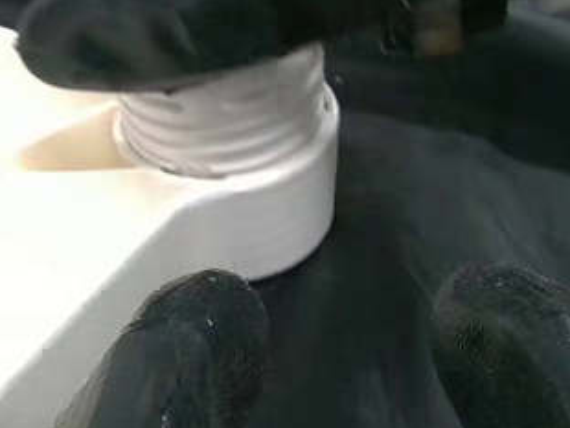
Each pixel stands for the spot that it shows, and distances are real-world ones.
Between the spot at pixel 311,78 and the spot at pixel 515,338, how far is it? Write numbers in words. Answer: Eleven centimetres
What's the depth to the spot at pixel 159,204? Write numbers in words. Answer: Seventeen centimetres
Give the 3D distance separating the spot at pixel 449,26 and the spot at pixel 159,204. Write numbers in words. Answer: Seven centimetres
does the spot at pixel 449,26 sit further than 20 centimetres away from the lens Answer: No
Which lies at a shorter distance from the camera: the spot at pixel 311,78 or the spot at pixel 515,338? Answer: The spot at pixel 515,338
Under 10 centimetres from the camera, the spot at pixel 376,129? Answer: No
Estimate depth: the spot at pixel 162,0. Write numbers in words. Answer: Twelve centimetres
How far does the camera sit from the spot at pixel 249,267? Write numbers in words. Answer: Nineteen centimetres
